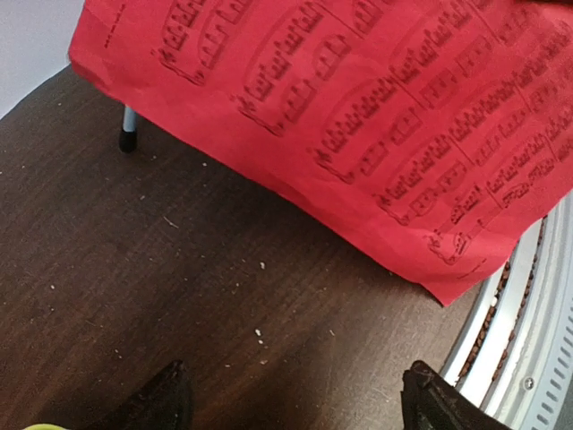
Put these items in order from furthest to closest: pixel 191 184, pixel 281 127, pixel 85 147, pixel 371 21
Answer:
1. pixel 85 147
2. pixel 191 184
3. pixel 281 127
4. pixel 371 21

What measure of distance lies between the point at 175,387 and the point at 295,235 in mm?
168

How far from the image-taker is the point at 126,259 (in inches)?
8.82

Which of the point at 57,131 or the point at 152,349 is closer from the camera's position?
the point at 152,349

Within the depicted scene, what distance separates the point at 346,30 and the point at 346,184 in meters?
0.08

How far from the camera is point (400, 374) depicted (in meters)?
0.19

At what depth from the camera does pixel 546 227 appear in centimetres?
24.6

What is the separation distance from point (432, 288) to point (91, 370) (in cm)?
27.0

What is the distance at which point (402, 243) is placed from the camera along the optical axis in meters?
0.18

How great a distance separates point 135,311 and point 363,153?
196mm

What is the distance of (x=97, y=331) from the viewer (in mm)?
193

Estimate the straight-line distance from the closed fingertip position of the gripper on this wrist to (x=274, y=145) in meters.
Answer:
0.11

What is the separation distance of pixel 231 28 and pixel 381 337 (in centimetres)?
21.1

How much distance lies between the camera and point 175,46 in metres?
0.13

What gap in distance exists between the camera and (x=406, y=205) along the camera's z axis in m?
0.17

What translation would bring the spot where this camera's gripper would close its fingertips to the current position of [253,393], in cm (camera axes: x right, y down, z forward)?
(-2.8, 6.0, 8.6)

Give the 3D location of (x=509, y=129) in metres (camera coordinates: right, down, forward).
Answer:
(0.116, -0.051, 0.128)

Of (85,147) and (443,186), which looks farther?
(85,147)

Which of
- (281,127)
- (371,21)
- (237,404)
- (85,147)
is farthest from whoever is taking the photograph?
(85,147)

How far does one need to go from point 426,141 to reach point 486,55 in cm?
5.5

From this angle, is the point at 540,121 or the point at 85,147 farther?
the point at 85,147

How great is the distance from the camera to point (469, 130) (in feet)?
0.44

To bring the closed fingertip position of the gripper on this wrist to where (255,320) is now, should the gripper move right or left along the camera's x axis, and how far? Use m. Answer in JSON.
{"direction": "left", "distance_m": 0.028}

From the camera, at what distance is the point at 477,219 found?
0.17 metres

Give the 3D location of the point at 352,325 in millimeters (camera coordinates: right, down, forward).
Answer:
(41, 72, 204)

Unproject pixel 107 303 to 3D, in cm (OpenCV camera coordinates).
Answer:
(-14.9, 6.3, 20.5)

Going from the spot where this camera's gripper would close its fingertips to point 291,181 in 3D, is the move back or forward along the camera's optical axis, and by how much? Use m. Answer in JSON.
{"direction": "forward", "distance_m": 0.076}
